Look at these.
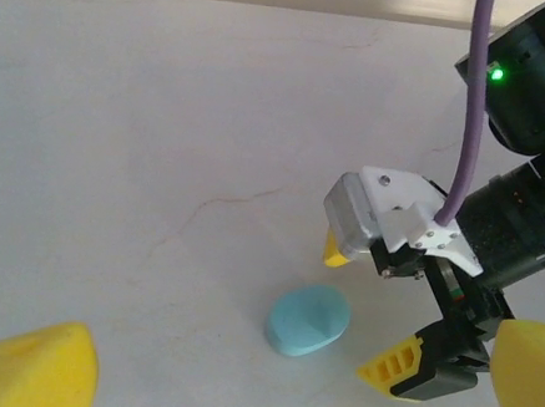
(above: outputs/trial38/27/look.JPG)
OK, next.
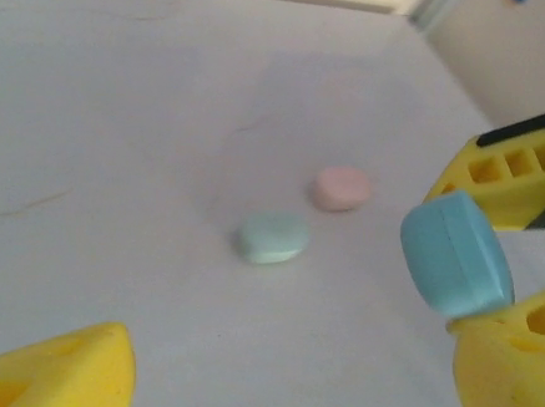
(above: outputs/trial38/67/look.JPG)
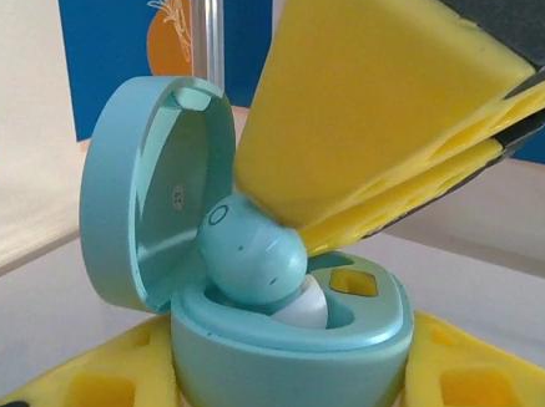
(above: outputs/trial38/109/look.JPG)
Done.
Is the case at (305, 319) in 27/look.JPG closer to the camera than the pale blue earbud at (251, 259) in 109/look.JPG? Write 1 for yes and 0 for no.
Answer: 0
